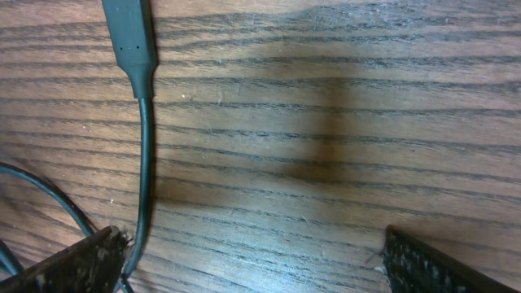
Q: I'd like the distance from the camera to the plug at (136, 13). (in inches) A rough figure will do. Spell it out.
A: four inches
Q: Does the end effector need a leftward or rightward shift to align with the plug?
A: left
